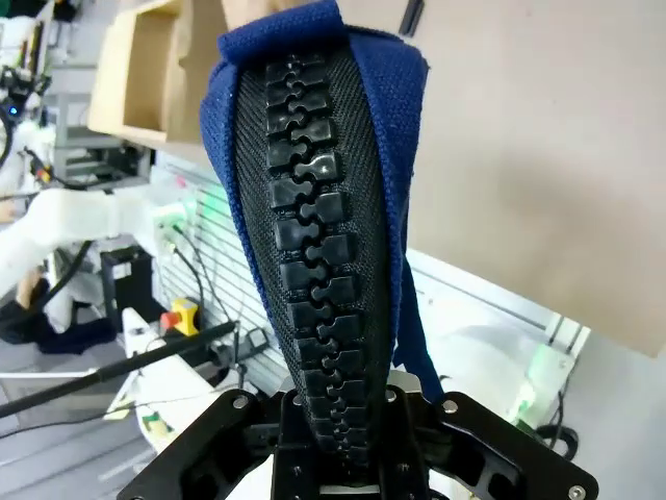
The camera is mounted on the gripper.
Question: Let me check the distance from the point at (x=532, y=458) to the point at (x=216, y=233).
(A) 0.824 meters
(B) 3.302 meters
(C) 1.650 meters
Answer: (A) 0.824 meters

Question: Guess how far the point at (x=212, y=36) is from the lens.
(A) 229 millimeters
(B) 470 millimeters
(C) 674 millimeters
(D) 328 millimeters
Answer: (B) 470 millimeters

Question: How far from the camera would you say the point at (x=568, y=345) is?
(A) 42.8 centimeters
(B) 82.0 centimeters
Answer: (A) 42.8 centimeters

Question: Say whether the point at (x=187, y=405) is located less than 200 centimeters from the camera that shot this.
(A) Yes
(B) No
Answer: (A) Yes

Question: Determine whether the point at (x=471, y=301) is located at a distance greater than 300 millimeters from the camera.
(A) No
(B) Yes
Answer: (B) Yes

